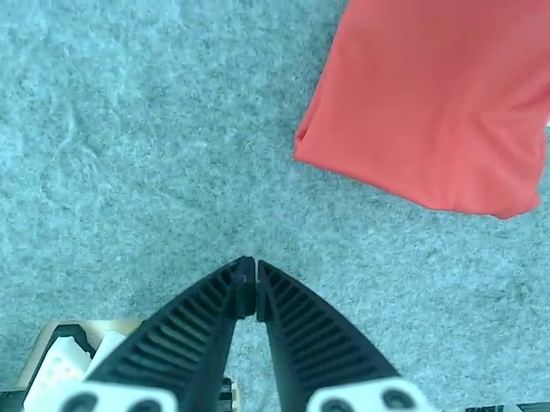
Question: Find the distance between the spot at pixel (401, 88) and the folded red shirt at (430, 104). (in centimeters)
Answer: 1.8

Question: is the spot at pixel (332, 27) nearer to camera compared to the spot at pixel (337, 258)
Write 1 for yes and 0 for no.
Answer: 1

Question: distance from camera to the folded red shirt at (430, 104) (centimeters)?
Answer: 20.4

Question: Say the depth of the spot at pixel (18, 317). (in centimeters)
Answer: 25.4

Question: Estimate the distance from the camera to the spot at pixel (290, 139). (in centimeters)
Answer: 23.1

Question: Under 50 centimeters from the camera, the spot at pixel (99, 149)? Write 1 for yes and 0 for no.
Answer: 1

